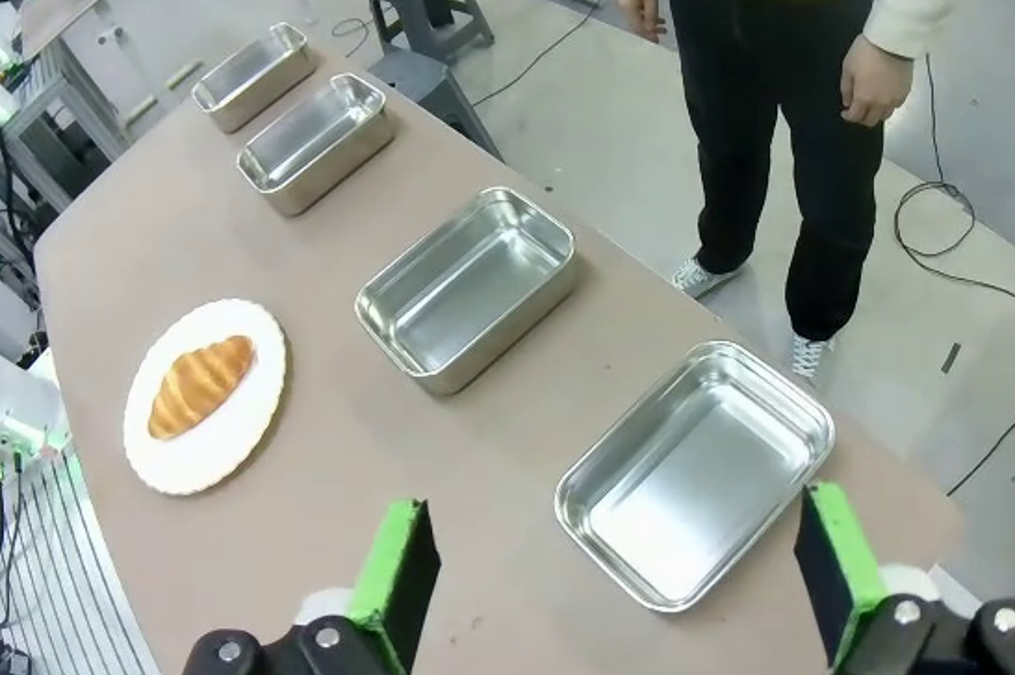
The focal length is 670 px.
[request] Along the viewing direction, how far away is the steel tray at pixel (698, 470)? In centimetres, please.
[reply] I'd estimate 49.8 cm.
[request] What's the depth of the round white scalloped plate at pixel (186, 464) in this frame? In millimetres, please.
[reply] 572 mm from the camera.
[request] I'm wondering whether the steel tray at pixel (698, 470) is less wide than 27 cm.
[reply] Yes
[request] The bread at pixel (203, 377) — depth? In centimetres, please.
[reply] About 59.6 cm.
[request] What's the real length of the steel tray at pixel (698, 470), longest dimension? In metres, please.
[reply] Roughly 0.189 m at its longest.
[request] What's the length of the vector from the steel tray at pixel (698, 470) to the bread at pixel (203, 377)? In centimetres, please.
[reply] About 47.9 cm, straight-line.
